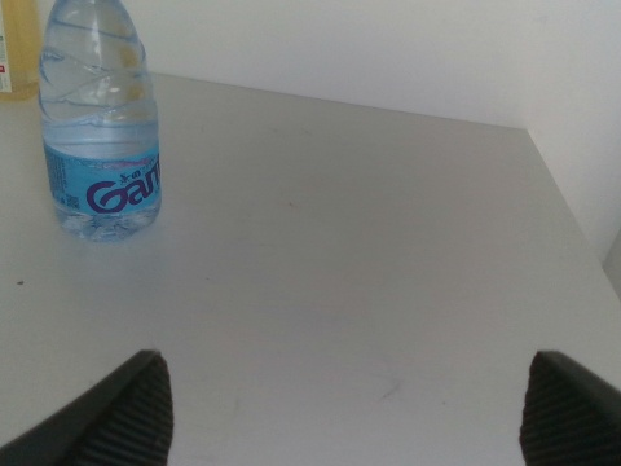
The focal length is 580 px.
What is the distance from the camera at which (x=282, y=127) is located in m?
0.574

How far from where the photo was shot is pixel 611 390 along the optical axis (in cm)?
9.7

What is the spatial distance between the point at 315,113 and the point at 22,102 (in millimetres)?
279

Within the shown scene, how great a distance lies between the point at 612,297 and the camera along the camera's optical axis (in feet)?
1.304

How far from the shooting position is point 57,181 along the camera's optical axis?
34.5 cm

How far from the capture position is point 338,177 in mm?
495

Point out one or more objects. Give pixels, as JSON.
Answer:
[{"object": "short clear water bottle", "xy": [101, 130]}]

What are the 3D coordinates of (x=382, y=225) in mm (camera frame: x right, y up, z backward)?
(54, 5, -437)

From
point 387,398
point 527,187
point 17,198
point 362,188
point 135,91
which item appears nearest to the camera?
point 387,398

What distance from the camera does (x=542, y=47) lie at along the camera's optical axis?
59.1 cm

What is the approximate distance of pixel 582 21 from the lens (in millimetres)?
575

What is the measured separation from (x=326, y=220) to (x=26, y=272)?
20.2 centimetres

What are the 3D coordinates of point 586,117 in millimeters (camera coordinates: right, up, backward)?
(296, 124, -630)

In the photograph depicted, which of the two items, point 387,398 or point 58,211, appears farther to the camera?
point 58,211

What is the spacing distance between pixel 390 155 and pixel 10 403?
1.261ft

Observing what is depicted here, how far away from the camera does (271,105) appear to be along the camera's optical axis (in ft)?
2.027

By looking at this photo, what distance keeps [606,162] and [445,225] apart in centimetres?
31.8

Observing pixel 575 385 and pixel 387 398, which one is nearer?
pixel 575 385
